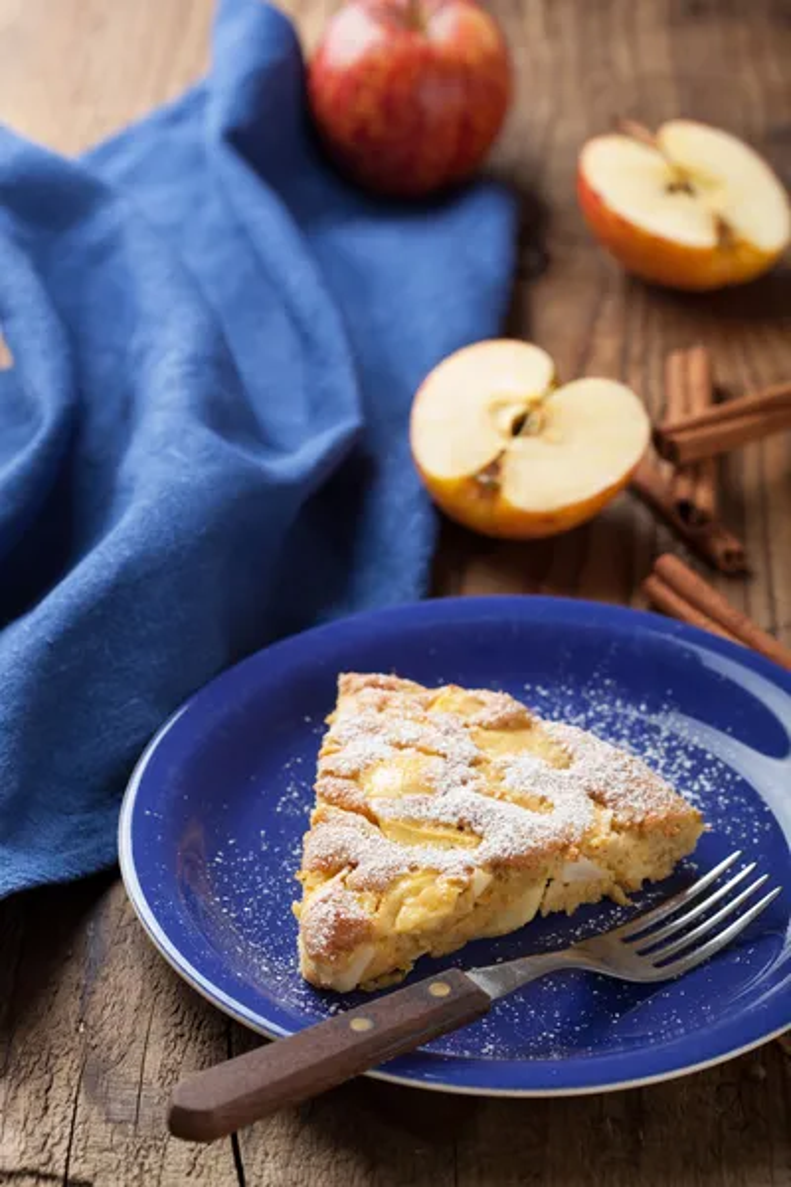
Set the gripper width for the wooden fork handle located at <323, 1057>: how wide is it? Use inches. 0.6
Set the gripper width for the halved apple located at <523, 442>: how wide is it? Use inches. 3.1
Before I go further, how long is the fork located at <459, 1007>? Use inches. 6.3
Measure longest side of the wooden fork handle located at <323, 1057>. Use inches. 3.3
